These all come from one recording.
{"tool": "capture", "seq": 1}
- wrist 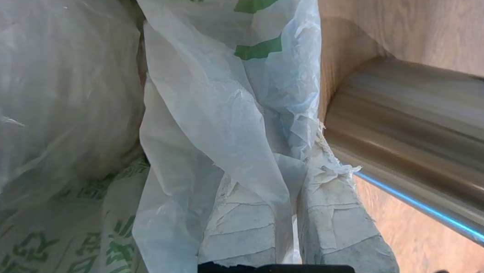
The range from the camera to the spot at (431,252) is 0.880 m.
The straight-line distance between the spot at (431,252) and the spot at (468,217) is 0.646 m.
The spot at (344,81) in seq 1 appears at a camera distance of 0.492 m.
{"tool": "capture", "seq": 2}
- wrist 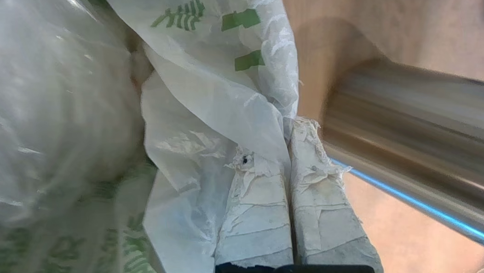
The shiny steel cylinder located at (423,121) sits 0.418 m from the camera.
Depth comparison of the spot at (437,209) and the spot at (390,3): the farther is the spot at (390,3).
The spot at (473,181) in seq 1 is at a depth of 0.349 m.
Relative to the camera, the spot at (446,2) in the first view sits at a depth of 0.535 m.
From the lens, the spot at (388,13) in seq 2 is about 0.511 m away.
